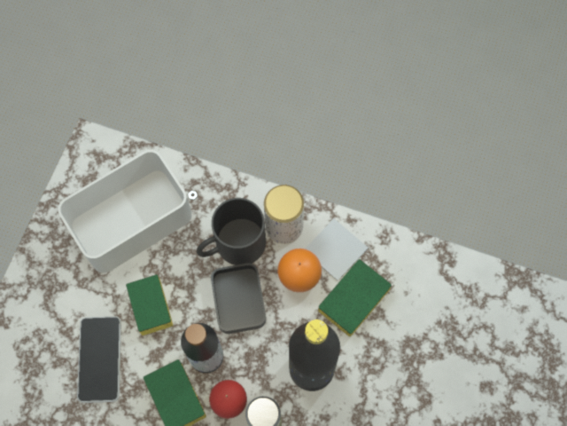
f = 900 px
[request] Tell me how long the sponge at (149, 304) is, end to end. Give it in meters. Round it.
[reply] 0.1 metres.
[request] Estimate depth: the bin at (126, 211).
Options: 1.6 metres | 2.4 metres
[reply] 1.6 metres
